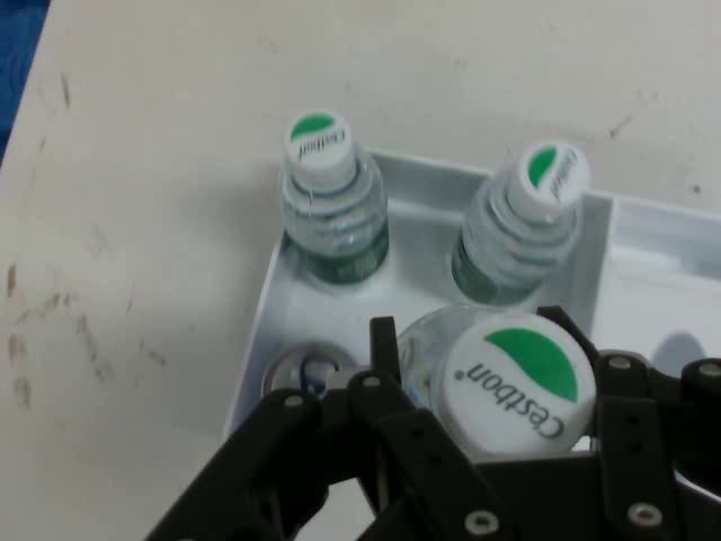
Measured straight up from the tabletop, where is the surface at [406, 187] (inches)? Approx. 1.3 inches.
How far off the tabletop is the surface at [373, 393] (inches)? Approx. 12.8 inches.
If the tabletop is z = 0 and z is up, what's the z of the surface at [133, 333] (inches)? Approx. 0.0 inches.
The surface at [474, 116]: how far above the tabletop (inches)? Approx. 0.0 inches.
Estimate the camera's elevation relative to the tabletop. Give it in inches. Approx. 18.5 inches.
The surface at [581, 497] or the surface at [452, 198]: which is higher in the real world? The surface at [581, 497].
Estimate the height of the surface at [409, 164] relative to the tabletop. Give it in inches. Approx. 2.9 inches.
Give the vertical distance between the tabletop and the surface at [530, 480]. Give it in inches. Approx. 13.8 inches.
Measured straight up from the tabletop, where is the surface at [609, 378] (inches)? Approx. 12.6 inches.
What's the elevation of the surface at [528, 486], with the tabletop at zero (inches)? Approx. 13.9 inches.
